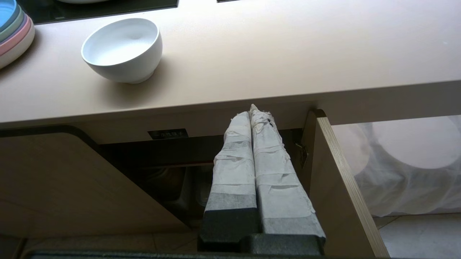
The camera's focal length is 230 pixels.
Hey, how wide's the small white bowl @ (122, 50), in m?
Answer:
0.117 meters
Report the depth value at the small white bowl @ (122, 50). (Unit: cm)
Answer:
38.8 centimeters
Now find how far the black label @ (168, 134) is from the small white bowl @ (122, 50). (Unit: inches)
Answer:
6.3 inches
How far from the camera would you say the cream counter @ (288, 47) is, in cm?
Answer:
38.3 centimeters
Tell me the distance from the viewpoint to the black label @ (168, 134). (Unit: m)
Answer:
0.416 meters
